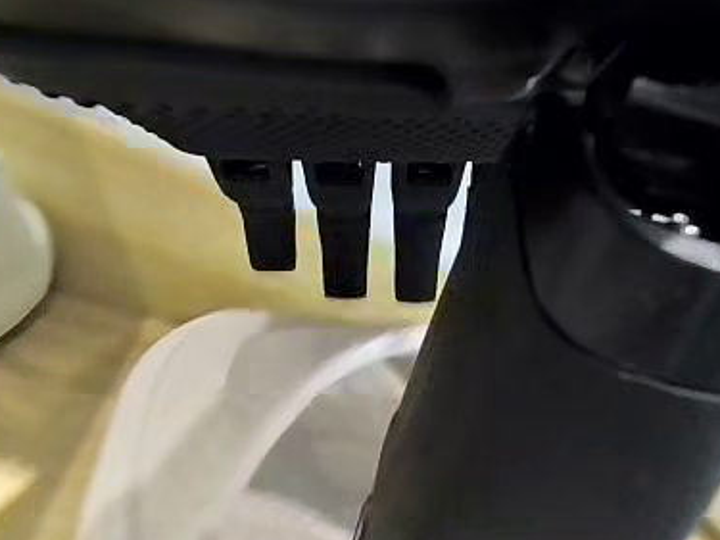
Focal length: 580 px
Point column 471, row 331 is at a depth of 6cm.
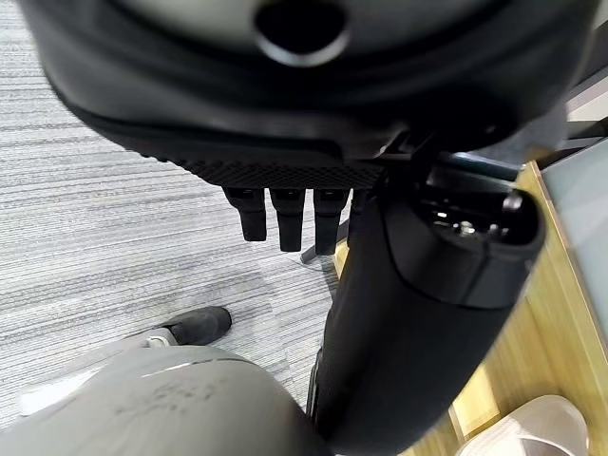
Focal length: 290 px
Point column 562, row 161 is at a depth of 38cm.
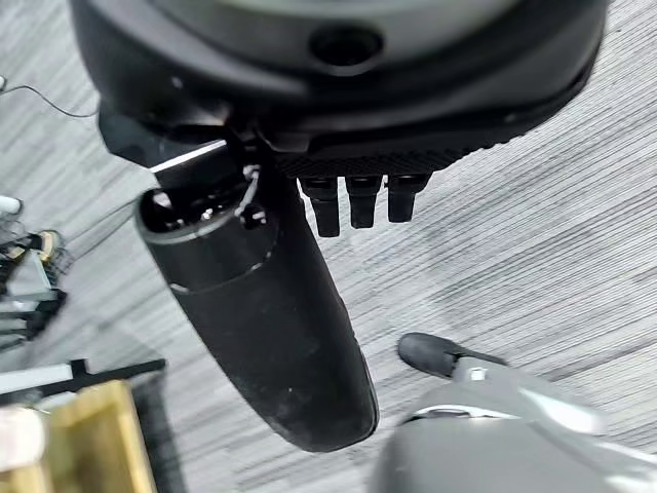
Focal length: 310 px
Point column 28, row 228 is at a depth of 113cm.
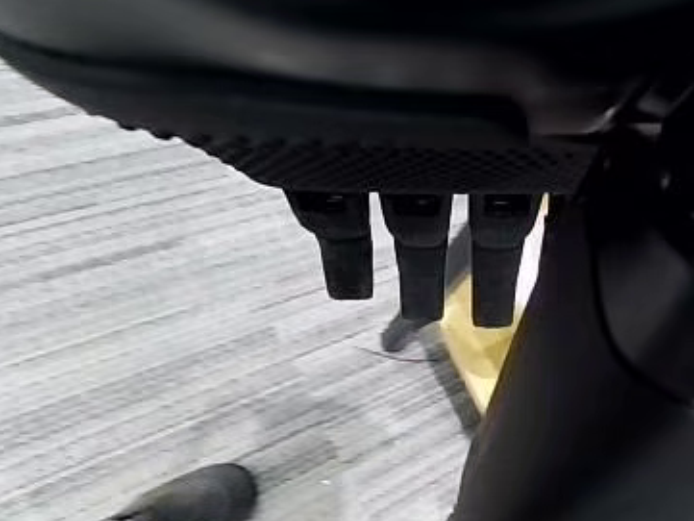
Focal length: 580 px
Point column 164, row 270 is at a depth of 61cm.
